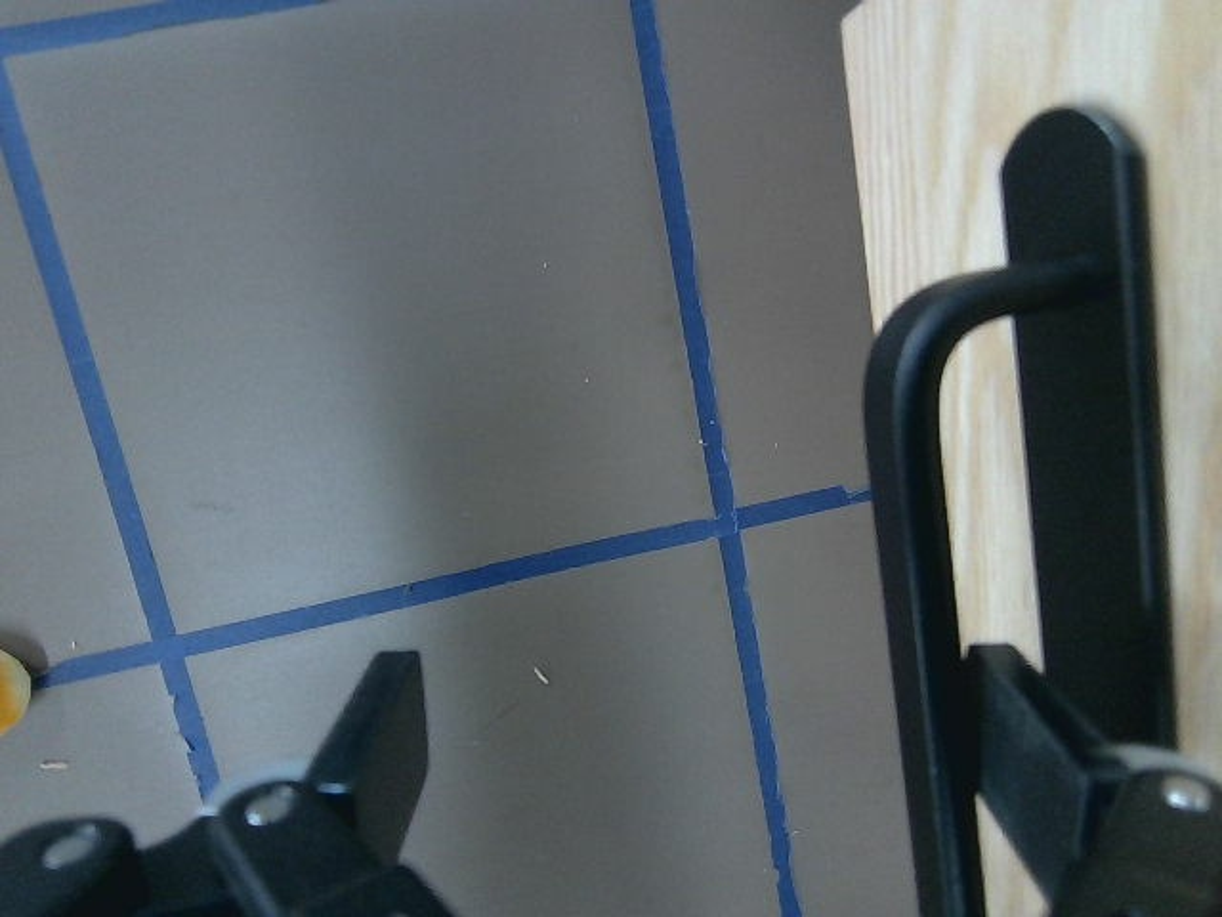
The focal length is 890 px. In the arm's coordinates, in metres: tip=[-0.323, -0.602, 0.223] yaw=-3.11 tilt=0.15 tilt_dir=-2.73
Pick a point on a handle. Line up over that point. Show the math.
Handle: at (900, 575)
Spot straight below the gripper: (592, 473)
Gap right in the image ~ 0.028 m
Gap up in the image ~ 0.023 m (measured parallel to the ground, though from here the point appears below the landing spot)
Image right, in the arm's axes = (cos(yaw), sin(yaw)) = (cos(-3.11), sin(-3.11)) = (-1.000, -0.032)
Image up, in the arm's axes = (-sin(yaw), cos(yaw)) = (0.032, -1.000)
Move = gap right * image right + gap up * image up = 0.028 * (-1.000, -0.032) + 0.023 * (0.032, -1.000) = (-0.027, -0.024) m
New position = tip + move = (-0.323, -0.602) + (-0.027, -0.024) = (-0.350, -0.626) m
Length of the move = sqrt((-0.027)**2 + (-0.024)**2) = 0.036 m
Lined up before the move (within 0.02 m)? 0.036 >= 0.02, so no
